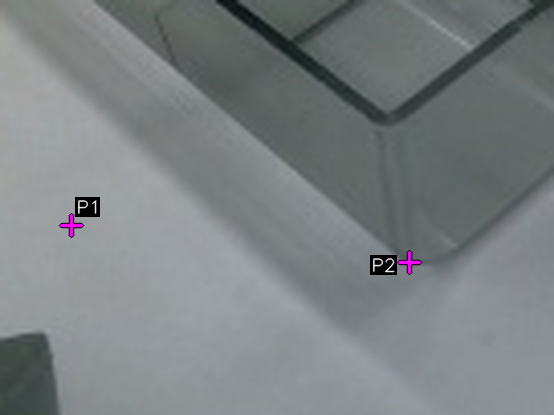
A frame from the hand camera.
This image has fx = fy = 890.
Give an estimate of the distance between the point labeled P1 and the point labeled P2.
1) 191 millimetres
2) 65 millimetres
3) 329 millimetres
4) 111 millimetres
2)

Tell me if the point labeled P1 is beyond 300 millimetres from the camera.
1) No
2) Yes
1)

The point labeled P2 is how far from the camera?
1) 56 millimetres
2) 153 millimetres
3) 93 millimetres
2)

